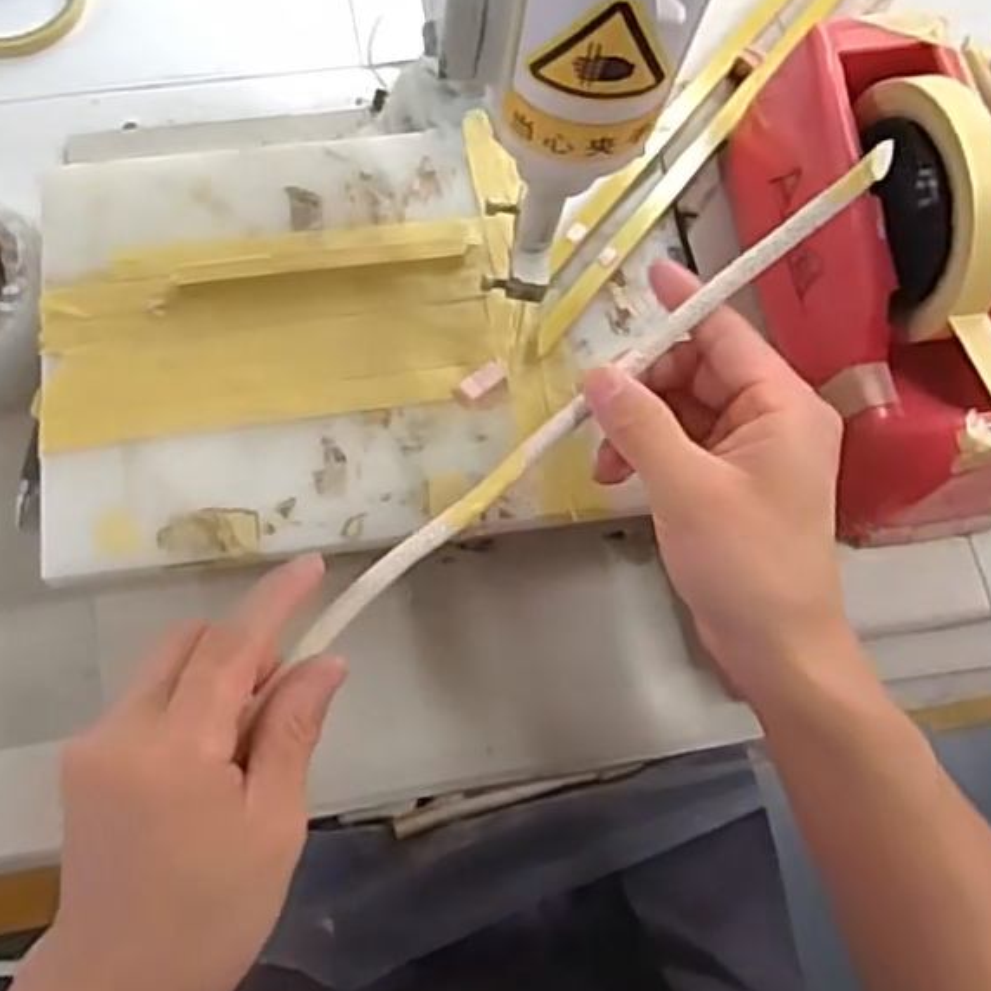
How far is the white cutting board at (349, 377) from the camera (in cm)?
46.7
